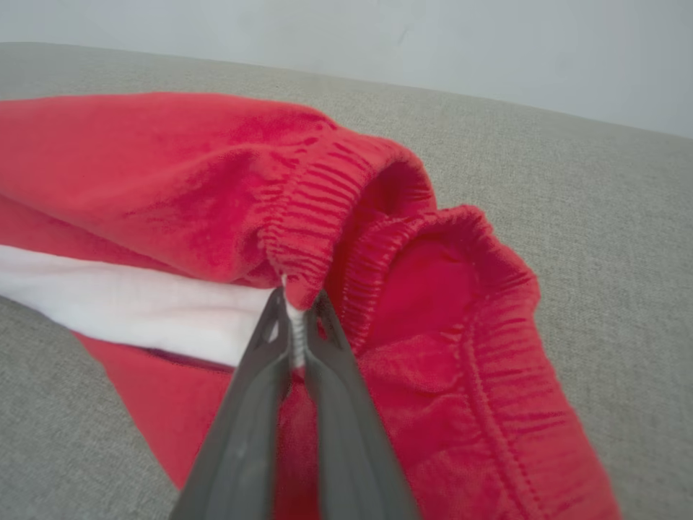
Report the depth value at point <86, 358>. about 4.7in
What's the z-distance of point <578, 218> from the camera? about 7.0in
what depth is point <35, 19> at about 22.2in
Which has more distance from the camera: point <668, 310> or point <15, 276>? point <668, 310>
From the camera's point of view, is point <603, 232> or point <99, 69> farther away? point <99, 69>
What's the spatial distance between point <86, 358> and point <15, 276>? about 1.7in
Determine the distance from point <35, 19> to point <578, 218>. about 33.1in
